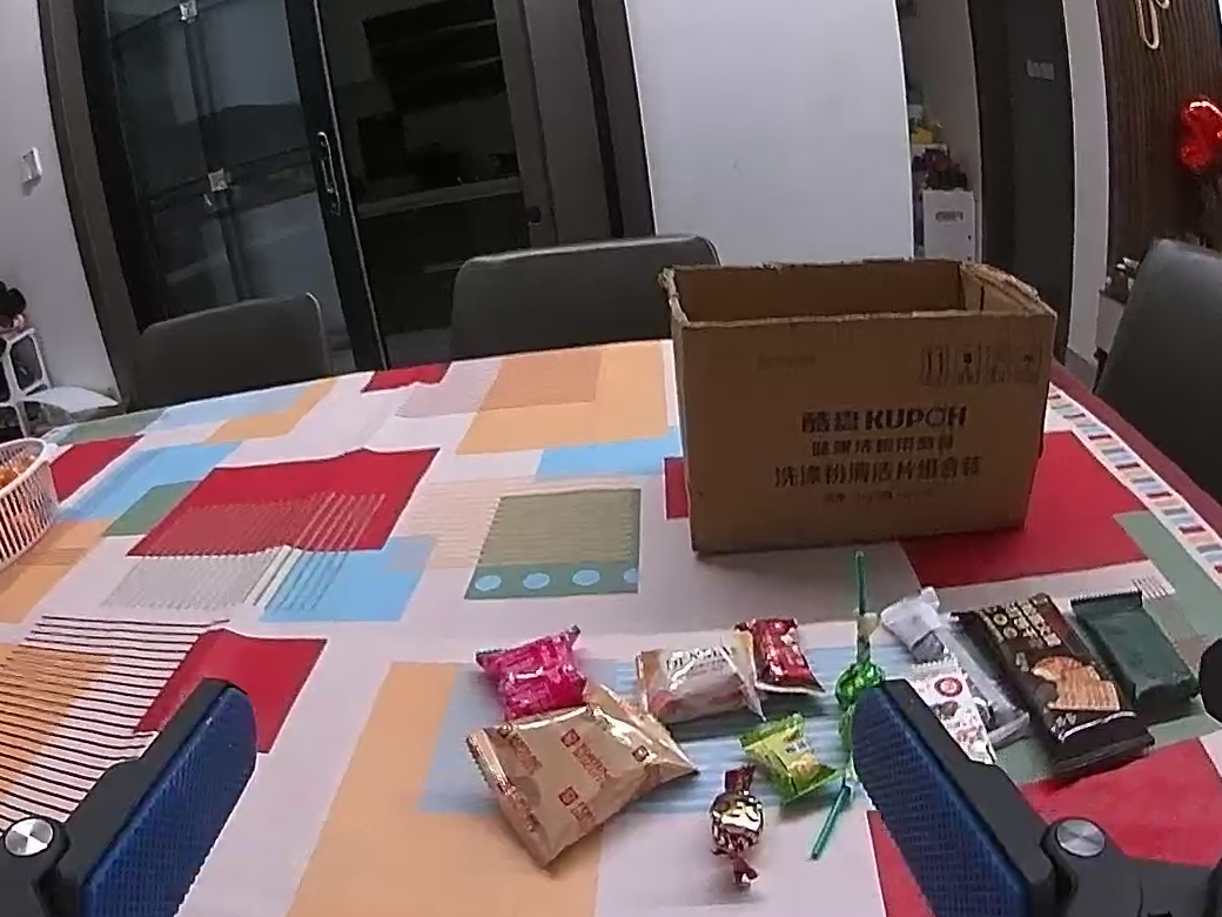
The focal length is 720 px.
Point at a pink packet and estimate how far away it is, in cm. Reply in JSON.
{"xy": [531, 669], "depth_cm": 33.8}
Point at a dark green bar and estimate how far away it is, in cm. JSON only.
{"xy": [1132, 646], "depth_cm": 28.2}
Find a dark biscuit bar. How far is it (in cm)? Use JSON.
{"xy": [1049, 687], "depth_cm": 27.2}
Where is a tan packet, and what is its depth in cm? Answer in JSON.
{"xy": [573, 763], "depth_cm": 27.9}
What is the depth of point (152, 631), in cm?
44.7
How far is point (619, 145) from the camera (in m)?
1.415
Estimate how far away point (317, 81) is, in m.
1.495
